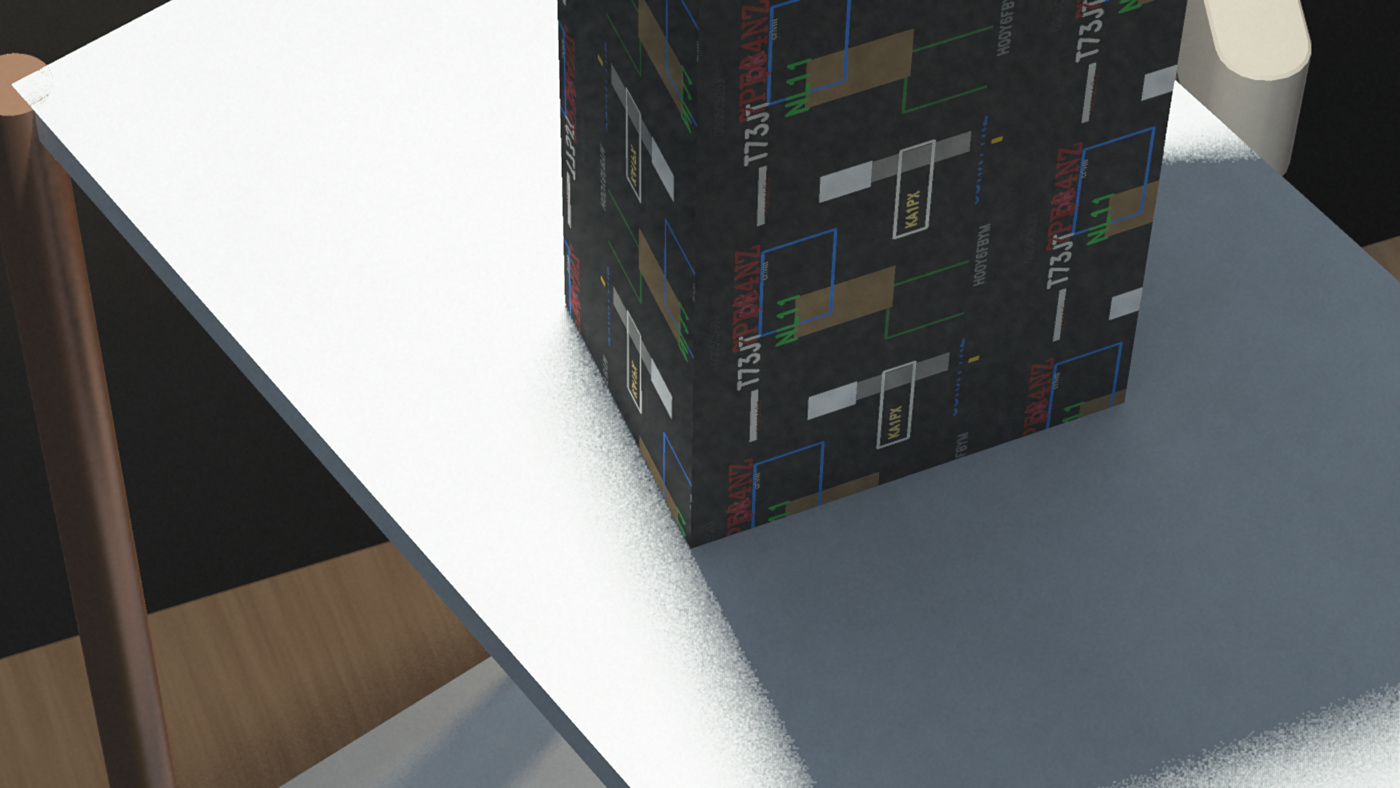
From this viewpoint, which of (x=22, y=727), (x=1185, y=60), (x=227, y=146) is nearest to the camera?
(x=227, y=146)

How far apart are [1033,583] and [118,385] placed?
2.616 feet

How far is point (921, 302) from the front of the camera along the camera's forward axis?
0.687 m

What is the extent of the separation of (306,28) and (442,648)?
0.652 m

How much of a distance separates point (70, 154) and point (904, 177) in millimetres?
194

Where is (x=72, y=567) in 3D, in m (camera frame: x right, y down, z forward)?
(-0.142, 0.039, 0.903)

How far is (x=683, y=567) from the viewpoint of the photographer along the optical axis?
715mm

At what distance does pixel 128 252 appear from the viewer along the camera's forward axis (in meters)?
1.408

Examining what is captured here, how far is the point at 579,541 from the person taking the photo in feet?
2.356

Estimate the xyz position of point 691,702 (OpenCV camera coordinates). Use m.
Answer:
(-0.001, 0.054, 0.697)

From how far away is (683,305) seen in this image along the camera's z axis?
668 millimetres

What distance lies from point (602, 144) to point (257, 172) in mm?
109

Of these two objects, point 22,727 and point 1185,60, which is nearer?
point 1185,60

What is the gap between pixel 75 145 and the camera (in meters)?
0.774

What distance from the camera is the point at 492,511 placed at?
2.368 ft

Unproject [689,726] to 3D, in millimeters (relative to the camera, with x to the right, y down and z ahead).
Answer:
(-2, 58, 694)

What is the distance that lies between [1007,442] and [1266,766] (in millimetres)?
81

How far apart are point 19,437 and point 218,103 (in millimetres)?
704

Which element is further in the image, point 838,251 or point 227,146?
point 227,146

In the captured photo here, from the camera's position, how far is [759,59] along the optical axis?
2.031ft

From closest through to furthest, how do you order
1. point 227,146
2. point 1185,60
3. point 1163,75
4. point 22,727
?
point 1163,75
point 227,146
point 1185,60
point 22,727

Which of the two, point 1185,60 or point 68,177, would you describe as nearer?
point 68,177

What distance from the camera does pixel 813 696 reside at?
0.699 metres
